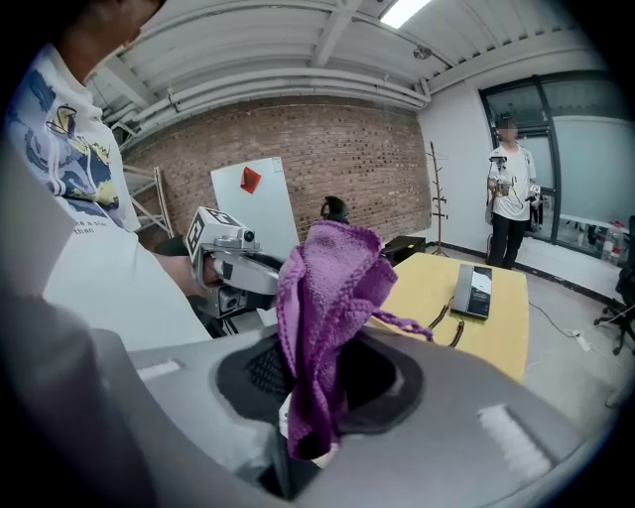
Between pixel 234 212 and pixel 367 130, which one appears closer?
pixel 234 212

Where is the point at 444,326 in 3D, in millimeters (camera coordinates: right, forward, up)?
(347, 330, -214)

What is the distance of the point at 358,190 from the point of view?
74.69 inches

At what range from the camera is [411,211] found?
7.494ft

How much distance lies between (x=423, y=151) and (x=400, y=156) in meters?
0.650

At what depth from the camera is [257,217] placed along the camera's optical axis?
1.032 meters

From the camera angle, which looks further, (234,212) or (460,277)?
(234,212)

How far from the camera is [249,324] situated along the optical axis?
62.72 inches

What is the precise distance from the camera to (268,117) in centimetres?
132.9

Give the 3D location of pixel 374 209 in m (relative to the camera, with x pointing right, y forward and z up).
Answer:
(0.761, 2.053, 0.600)

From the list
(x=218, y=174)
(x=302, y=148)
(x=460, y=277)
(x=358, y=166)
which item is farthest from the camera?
(x=358, y=166)

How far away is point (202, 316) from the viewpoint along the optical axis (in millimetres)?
756

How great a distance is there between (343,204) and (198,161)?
165.0 cm

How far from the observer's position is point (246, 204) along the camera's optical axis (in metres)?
0.982

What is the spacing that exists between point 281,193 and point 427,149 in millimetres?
2756

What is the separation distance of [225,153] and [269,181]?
922mm

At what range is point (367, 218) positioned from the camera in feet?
6.723

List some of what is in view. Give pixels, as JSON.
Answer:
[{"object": "cloth", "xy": [327, 289]}, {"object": "gift bag", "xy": [475, 291]}]
